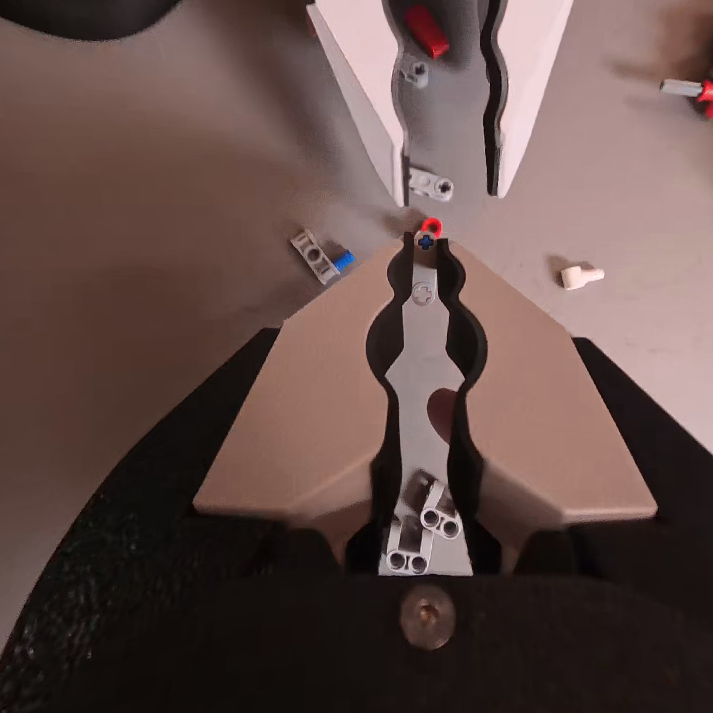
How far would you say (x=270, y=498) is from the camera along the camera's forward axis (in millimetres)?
71

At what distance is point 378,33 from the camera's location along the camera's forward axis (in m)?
0.120

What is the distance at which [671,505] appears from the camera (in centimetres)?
6.2

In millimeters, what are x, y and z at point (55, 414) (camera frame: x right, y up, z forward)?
(-113, -19, 211)

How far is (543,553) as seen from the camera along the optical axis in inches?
2.34

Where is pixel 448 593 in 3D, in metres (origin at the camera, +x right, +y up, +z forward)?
(0.011, -0.025, 0.055)

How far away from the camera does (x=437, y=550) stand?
19.0 cm

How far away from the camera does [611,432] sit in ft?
0.235

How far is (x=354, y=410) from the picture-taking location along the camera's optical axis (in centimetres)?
8.1

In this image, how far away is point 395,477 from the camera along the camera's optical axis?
0.087 metres

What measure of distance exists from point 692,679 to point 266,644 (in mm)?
42

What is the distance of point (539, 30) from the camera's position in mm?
116

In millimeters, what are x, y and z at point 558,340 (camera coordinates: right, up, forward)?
(41, 4, 89)
